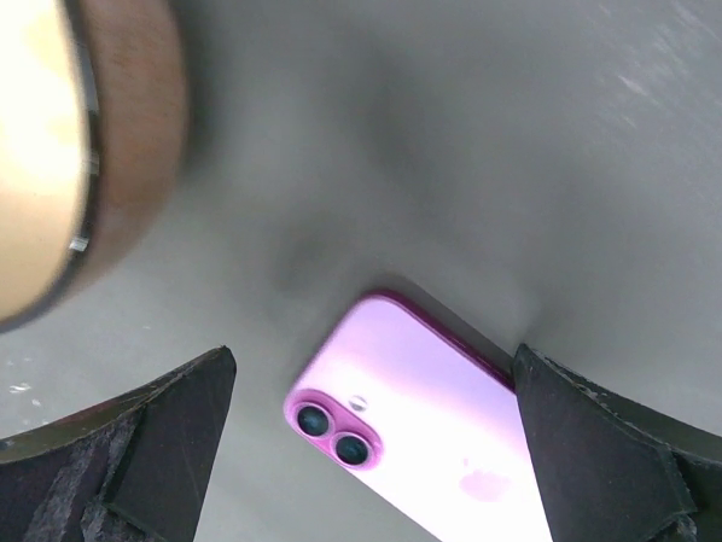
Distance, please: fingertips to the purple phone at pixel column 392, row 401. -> That's about 2.3 centimeters.
